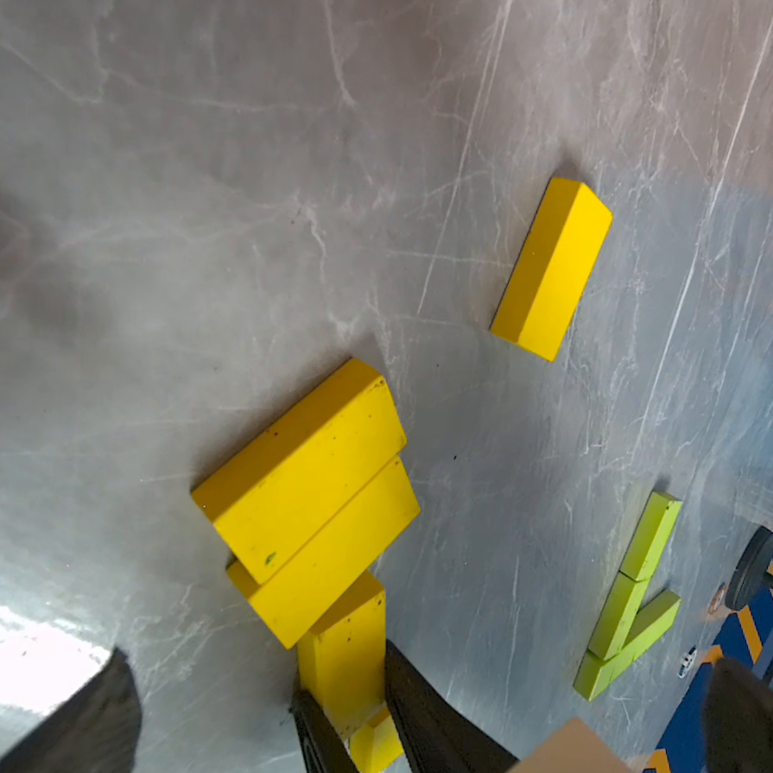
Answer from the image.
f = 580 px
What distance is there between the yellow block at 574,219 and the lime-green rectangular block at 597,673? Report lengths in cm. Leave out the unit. 34
